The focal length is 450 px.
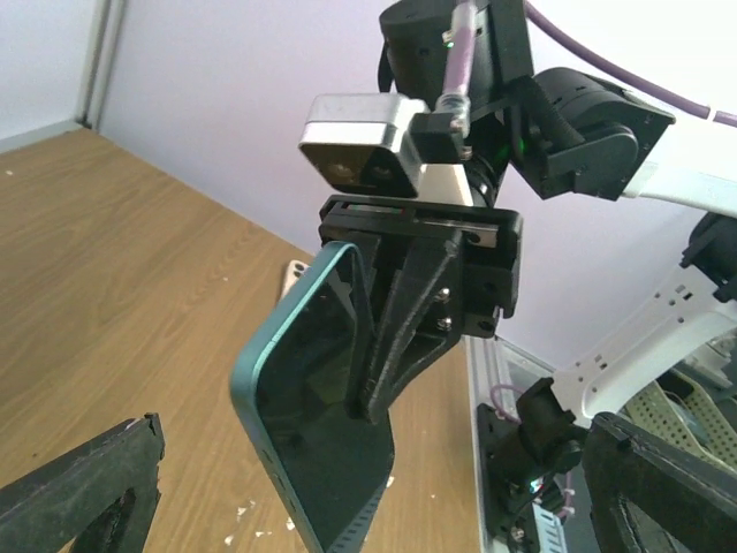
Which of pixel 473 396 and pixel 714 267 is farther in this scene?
pixel 473 396

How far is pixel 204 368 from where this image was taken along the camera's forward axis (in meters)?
0.474

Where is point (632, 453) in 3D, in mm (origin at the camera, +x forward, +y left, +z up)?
(76, -45, -29)

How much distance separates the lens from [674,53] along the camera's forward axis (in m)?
0.586

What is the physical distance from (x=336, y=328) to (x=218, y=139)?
665 millimetres

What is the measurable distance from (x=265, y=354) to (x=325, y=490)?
75mm

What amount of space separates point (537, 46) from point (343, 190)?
54.2cm

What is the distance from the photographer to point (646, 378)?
451 mm

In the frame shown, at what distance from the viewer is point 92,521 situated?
0.075 metres

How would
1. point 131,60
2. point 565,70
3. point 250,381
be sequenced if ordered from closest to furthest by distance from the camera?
point 250,381 → point 565,70 → point 131,60

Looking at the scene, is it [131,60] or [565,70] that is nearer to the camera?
[565,70]

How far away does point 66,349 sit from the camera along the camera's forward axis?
41.1cm

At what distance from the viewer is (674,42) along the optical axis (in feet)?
1.904

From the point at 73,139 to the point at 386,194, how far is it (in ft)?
2.110

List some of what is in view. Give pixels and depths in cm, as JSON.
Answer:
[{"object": "phone", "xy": [317, 427], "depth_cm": 15.0}]

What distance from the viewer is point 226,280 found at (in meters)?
0.591

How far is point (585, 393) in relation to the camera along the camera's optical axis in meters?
0.482

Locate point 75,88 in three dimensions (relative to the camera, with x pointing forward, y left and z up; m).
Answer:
(0.677, 0.442, 0.292)
